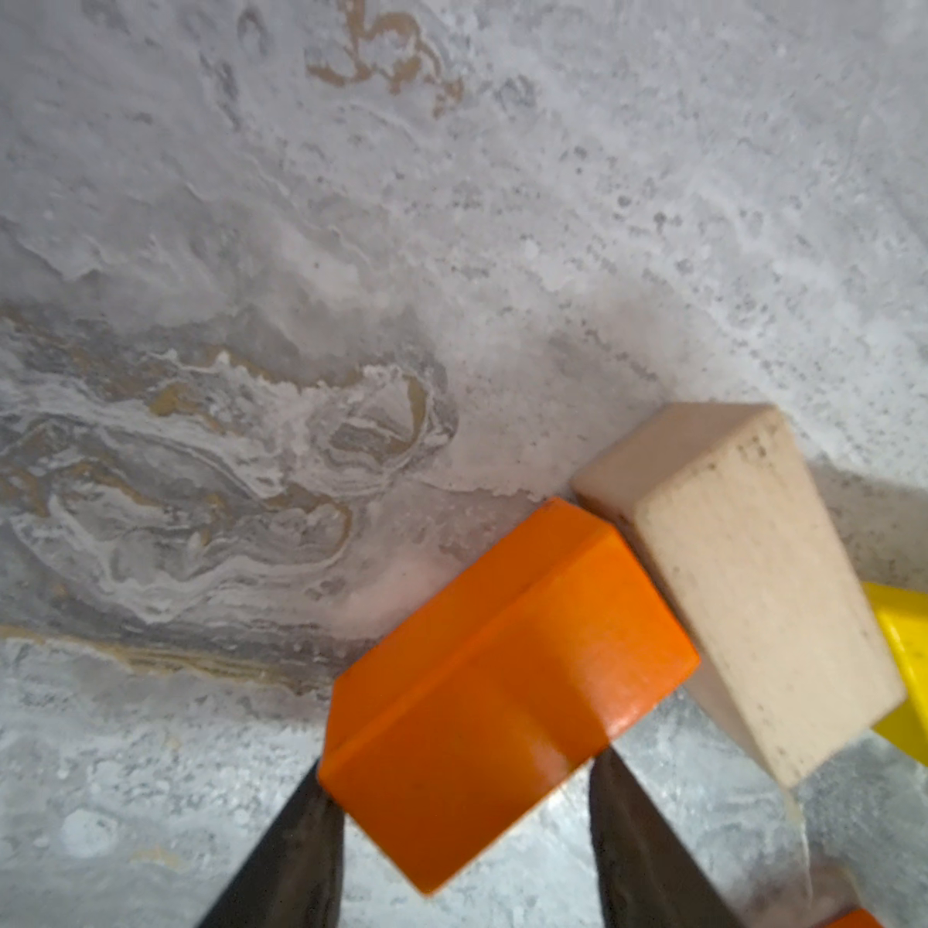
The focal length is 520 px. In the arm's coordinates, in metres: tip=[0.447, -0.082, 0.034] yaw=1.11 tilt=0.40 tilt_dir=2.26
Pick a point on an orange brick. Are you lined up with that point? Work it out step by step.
Orange brick: pixel (509, 683)
Going straight down, the gripper lands at: (466, 768)
Gap right in the picture ≈ 0.004 m
Gap up in the picture ≈ 0.024 m
Picture right, in the arm's axes = (cos(yaw), sin(yaw)) = (cos(1.11), sin(1.11)) = (0.445, 0.896)
Picture up, in the arm's axes = (-sin(yaw), cos(yaw)) = (-0.896, 0.445)
Move = gap right × picture right + gap up × picture up = 0.004 × (0.445, 0.896) + 0.024 × (-0.896, 0.445) = (-0.020, 0.014) m
Goal = tip + move = (0.447, -0.082) + (-0.020, 0.014) = (0.427, -0.068) m
Distance to move = √((-0.020)² + 0.014²) = 0.024 m
Lined up (within 0.02 m)? 0.024 ≥ 0.02, so no
